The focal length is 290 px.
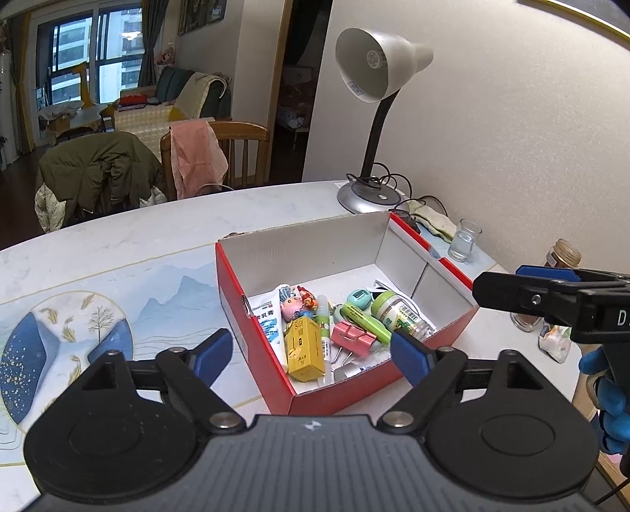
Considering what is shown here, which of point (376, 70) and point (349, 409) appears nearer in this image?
point (349, 409)

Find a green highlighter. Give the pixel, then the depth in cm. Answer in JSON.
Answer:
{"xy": [364, 320], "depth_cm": 38.3}

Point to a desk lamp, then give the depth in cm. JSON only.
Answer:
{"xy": [369, 196], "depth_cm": 68.3}

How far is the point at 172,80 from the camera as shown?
263.7cm

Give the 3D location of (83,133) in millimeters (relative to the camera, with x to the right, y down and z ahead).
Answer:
(-2417, -1368, 2194)

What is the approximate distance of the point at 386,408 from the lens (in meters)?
0.320

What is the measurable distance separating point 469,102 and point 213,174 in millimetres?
981

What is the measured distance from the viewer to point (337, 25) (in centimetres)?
87.6

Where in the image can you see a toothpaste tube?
(267, 323)

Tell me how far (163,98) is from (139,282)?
348.9 cm

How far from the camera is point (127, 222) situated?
52.1cm

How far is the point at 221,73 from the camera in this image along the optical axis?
1.847 m

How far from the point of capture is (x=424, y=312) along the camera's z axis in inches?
17.55

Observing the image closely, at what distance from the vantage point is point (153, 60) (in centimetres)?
320.8

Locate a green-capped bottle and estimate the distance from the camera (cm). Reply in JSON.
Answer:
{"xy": [397, 310], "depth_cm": 38.8}

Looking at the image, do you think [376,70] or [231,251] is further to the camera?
[376,70]

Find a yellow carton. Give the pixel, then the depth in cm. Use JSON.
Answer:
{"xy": [303, 350], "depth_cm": 32.5}

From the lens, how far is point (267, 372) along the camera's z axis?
0.853 ft

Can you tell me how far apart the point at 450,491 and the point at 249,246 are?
1.168ft

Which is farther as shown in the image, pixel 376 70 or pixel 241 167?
pixel 241 167

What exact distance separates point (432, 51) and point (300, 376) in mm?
600

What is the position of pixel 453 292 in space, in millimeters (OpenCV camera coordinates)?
(201, 42, 384)

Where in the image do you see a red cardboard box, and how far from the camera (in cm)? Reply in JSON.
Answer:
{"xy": [252, 334], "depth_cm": 27.8}
